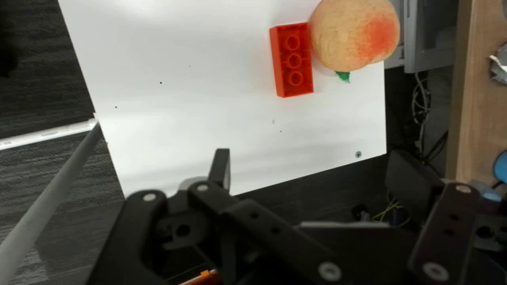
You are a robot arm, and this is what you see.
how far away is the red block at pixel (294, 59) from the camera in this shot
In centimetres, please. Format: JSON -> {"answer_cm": 27.7}
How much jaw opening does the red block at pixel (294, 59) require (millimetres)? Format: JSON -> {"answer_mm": 36}
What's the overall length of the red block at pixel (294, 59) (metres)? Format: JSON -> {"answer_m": 0.065}
